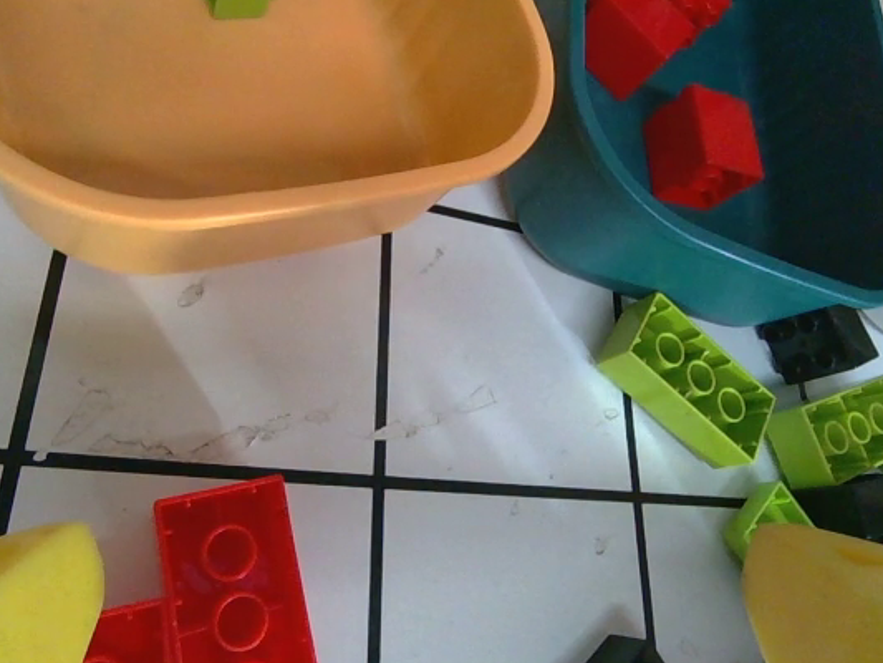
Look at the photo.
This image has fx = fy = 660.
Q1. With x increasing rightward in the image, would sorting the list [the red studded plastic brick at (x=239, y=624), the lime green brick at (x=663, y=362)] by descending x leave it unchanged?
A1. no

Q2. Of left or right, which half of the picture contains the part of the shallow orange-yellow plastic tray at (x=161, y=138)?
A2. left

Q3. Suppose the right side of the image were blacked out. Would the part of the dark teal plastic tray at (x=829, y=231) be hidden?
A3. yes

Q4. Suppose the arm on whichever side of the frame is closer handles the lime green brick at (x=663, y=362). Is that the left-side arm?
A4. no

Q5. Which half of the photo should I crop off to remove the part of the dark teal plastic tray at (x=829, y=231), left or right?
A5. right

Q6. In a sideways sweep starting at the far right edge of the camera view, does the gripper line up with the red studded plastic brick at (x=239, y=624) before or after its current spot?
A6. after

